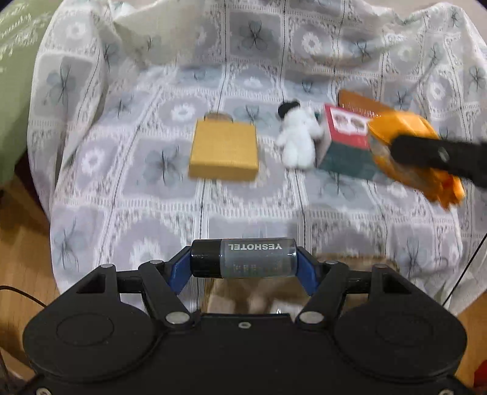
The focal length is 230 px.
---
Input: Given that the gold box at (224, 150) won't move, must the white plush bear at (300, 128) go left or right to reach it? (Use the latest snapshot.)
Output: left
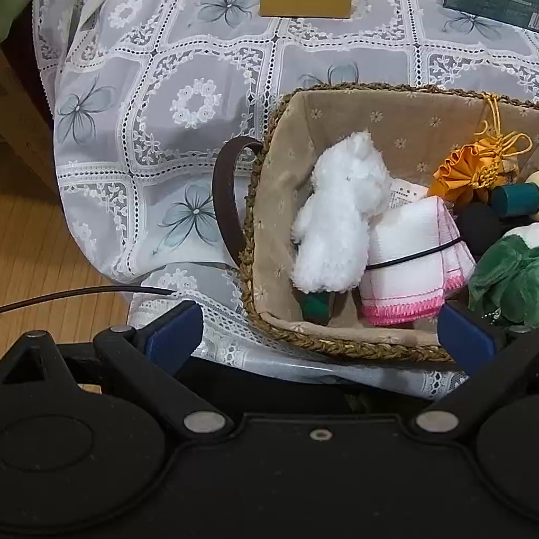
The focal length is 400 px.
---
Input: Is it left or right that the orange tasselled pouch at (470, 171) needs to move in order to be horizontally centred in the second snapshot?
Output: left
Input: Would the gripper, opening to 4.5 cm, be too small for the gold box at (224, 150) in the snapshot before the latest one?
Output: yes
